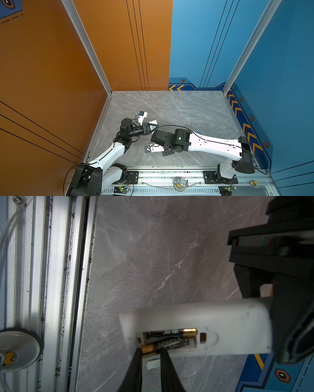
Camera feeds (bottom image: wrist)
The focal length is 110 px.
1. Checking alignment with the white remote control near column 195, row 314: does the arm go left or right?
right
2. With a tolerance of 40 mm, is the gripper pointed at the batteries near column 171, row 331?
Yes.
